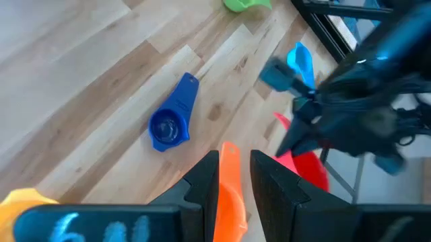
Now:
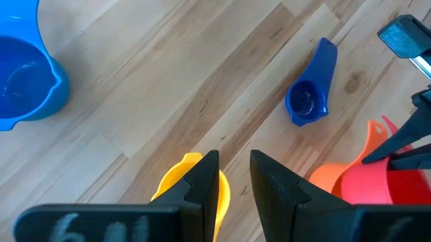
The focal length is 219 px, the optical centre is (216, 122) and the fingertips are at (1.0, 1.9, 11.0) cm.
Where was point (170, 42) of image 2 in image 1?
[16, 66]
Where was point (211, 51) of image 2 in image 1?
[67, 79]
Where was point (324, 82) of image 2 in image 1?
[185, 111]
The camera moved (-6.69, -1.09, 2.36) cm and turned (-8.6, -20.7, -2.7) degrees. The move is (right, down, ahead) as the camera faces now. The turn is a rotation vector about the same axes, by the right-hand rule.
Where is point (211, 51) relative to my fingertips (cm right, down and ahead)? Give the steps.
Match in image 1: (67, 79)
Lens distortion: small
Corrected for the turn = (67, 79) rotated by (8.6, 20.7, 2.7) degrees = (162, 48)
Shift in x = 162 - 211 = -49 px
Pixels from centre = 162 - 216 = -54 px
Depth = (focal length * move right - pixels from centre * move ahead) / shift = (219 * (-6.69) - (-54) * 2.36) / (-49) = (-1465.11 - (-127.44)) / (-49) = -1337.67 / (-49) = 27.3 cm
Right of the camera: about -0.7 cm
Down from the camera: about -9.0 cm
From the fingertips = (right, down, depth) - fingertips = (-0.7, -9.0, 27.3) - (1.0, 1.9, 11.0) = (-1.7, -10.9, 16.3) cm
Between the fingers? no
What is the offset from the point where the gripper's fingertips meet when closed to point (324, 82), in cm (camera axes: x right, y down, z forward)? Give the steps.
Match in image 1: (185, 111)
Lens distortion: small
Corrected for the turn = (185, 111) rotated by (8.6, 20.7, 2.7) degrees = (267, 77)
Shift in x = 267 - 324 = -57 px
Pixels from centre = 267 - 216 = 51 px
Depth = (focal length * move right - pixels from centre * move ahead) / shift = (219 * (-6.69) - 51 * 2.36) / (-57) = (-1465.11 - 120.36) / (-57) = -1585.47 / (-57) = 27.8 cm
Right of the camera = (x - centre x) * depth / focal length = (324 - 216) * 27.8 / 219 = 13.7 cm
Down from the camera = (y - centre y) * depth / focal length = (82 - 122) * 27.8 / 219 = -5.1 cm
From the fingertips = (right, down, depth) - fingertips = (13.7, -5.1, 27.8) - (1.0, 1.9, 11.0) = (12.7, -7.0, 16.8) cm
Between the fingers? no
